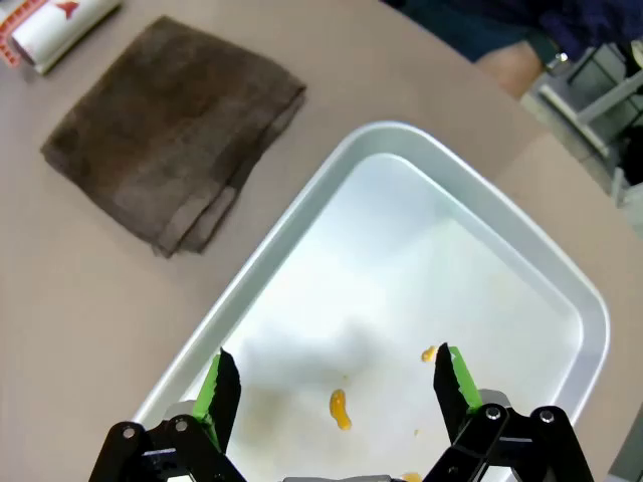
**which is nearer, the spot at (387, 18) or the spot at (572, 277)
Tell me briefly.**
the spot at (572, 277)

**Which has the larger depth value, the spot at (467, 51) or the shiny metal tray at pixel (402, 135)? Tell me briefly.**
The spot at (467, 51), by depth.

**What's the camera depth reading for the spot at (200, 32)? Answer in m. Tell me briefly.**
The depth is 0.265 meters.

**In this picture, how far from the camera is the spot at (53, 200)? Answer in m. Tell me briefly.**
Around 0.235 meters.

